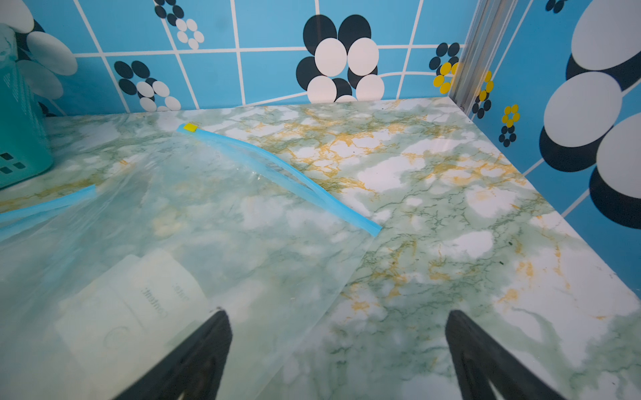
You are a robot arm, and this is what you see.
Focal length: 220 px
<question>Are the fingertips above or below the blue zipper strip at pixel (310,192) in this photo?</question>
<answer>Below.</answer>
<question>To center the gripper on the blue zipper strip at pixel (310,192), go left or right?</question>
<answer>Left.</answer>
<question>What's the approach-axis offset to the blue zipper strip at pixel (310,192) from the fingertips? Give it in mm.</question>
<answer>160 mm.</answer>
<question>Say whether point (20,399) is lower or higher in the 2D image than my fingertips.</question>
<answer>Lower.</answer>
